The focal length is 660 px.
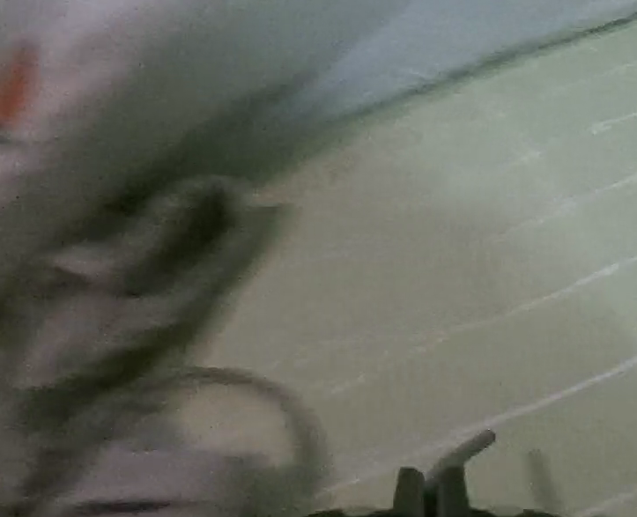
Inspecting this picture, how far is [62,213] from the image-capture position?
0.415m

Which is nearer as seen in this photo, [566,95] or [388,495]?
[388,495]

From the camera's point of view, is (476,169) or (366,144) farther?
(366,144)

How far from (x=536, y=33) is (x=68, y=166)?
306 millimetres

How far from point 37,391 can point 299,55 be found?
24.3 centimetres

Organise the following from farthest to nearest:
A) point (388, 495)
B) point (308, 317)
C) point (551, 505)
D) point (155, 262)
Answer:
point (155, 262), point (308, 317), point (388, 495), point (551, 505)

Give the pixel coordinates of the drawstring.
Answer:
(462, 459)

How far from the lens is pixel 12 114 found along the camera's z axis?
0.374 metres

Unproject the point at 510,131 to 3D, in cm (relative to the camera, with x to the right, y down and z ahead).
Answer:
(10.4, -7.2, 34.9)

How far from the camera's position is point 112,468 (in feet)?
0.832

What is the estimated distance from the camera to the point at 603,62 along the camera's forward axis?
366 mm

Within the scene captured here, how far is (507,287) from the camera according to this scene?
0.261 meters

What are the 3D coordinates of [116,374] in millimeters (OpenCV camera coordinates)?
(-109, 59, 334)

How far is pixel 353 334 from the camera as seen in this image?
28.5 centimetres

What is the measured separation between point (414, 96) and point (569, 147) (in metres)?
0.136

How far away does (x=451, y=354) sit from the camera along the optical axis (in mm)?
248

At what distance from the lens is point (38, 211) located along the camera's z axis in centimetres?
40.8

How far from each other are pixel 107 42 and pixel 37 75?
0.166ft

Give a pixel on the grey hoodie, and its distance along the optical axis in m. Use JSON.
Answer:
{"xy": [105, 327], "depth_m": 0.353}
